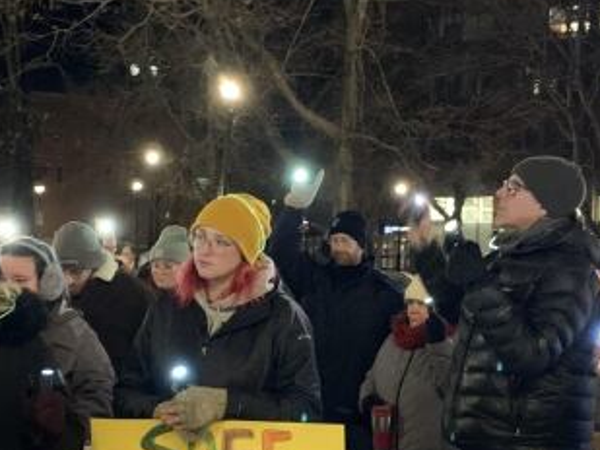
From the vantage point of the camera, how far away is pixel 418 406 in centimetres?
576

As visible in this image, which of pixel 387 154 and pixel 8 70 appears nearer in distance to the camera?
pixel 387 154

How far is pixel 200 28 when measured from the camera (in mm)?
17713

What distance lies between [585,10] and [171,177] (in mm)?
10948

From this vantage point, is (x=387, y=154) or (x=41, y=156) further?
(x=41, y=156)

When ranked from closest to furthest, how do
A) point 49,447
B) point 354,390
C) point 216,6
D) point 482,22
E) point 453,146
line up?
point 49,447 → point 354,390 → point 216,6 → point 453,146 → point 482,22

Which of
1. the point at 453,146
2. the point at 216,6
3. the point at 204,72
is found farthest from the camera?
the point at 453,146

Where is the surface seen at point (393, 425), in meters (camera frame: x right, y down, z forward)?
(0.52, 1.11, 5.82)

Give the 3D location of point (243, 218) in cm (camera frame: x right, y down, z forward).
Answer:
(-21, -2, 394)

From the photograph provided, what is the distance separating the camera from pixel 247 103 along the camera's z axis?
59.1 ft

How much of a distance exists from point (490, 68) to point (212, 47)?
11769 millimetres

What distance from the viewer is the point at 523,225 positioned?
4174mm

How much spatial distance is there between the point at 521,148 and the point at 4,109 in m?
17.1

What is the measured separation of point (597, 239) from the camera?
4.40m

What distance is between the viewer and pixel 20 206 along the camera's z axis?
34.3 meters

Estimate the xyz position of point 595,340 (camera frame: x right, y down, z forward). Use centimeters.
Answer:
(117, 46, 418)

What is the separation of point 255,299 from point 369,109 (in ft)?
52.0

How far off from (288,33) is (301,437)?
1805 centimetres

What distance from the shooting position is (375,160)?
78.2 feet

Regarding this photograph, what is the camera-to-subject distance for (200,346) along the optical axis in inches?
155

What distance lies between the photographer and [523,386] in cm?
410

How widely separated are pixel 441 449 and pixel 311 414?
1998 mm

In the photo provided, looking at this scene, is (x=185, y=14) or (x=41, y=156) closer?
(x=185, y=14)
